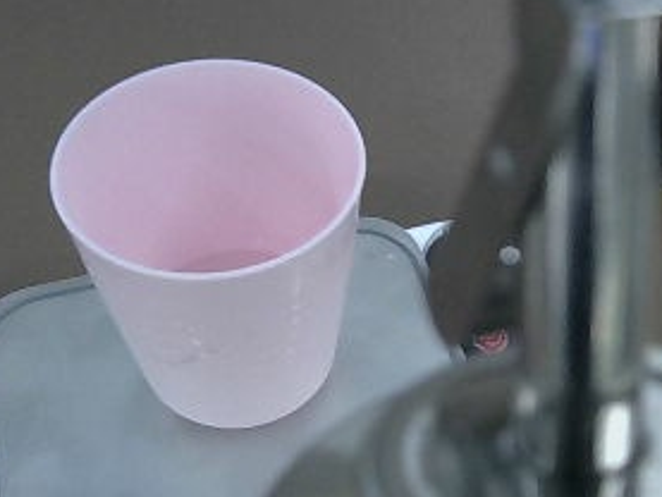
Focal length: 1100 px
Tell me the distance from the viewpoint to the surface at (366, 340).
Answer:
34.4 centimetres.
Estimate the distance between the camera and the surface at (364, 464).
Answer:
12.1 centimetres.
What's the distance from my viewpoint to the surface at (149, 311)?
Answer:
26.8 centimetres.
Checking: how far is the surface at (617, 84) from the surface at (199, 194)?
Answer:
23.9 centimetres.
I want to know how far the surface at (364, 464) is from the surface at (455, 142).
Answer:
33.9 centimetres.
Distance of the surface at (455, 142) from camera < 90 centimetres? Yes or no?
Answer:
Yes.
